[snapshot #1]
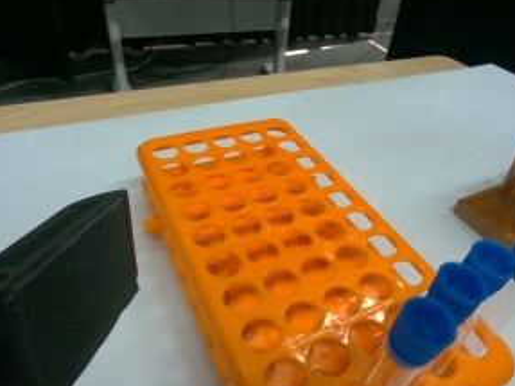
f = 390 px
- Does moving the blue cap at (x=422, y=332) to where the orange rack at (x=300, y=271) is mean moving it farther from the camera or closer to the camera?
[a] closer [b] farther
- [b]
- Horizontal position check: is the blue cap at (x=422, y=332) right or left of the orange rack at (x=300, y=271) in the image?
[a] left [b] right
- [b]
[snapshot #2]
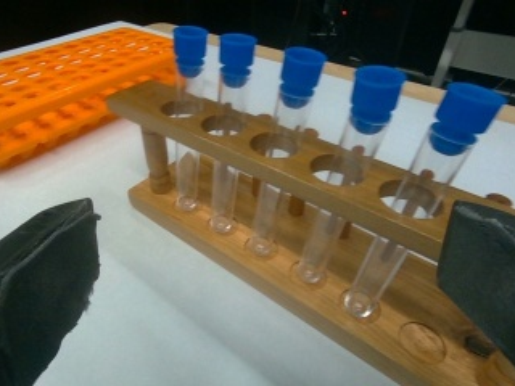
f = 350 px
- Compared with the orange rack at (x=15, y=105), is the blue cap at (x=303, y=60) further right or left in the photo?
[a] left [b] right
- [b]
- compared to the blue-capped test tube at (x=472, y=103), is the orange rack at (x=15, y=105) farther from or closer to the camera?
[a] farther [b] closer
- [a]
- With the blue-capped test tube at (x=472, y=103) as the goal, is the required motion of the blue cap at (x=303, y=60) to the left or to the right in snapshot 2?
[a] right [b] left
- [a]
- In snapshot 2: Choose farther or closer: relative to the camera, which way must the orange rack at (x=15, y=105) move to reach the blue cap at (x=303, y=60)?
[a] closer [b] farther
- [a]
